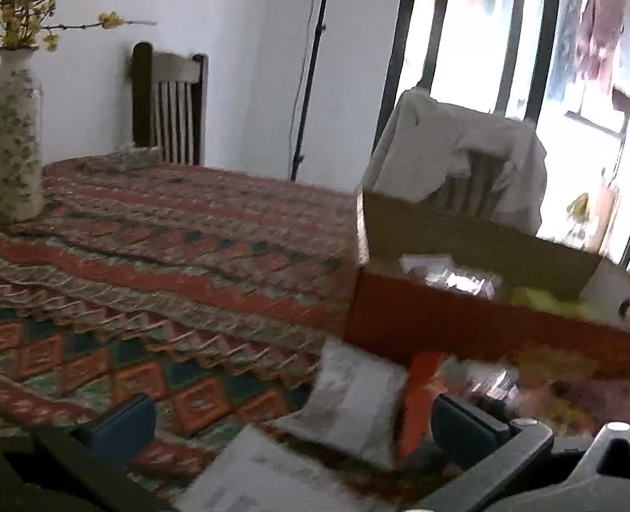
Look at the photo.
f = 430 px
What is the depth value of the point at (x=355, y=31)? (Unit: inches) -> 70.0 inches.
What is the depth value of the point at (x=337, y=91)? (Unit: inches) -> 73.5 inches.
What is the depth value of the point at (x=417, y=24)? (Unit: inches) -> 72.2 inches.
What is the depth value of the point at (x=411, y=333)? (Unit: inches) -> 10.2 inches.
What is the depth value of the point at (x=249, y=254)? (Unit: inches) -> 16.3 inches.
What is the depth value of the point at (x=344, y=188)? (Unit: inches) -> 78.6 inches.
